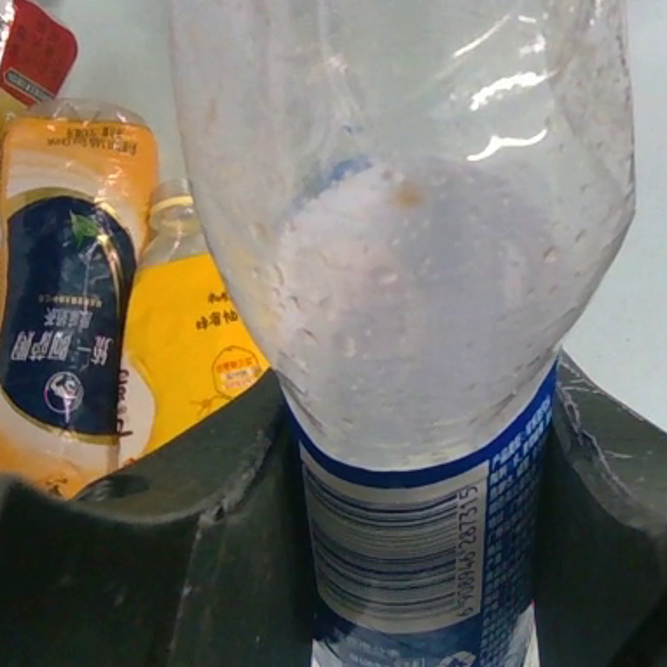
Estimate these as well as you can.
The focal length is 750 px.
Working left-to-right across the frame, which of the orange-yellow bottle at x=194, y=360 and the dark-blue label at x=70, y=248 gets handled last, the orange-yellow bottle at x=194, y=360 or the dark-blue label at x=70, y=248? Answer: The orange-yellow bottle
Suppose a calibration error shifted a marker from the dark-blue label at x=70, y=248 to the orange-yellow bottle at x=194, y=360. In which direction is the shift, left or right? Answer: Right
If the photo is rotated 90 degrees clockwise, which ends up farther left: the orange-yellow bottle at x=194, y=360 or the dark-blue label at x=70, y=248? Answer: The orange-yellow bottle
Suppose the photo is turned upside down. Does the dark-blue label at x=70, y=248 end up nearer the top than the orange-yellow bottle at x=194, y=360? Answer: No
